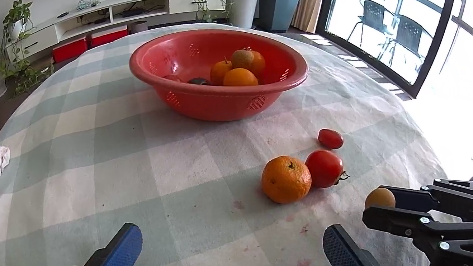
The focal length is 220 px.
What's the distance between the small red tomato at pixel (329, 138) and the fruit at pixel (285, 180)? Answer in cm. 9.2 cm
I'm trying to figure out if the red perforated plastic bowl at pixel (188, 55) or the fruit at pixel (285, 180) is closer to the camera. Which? the fruit
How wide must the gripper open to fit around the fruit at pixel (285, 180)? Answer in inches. 1.5 in
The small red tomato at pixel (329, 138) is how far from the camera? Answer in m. 0.210 m
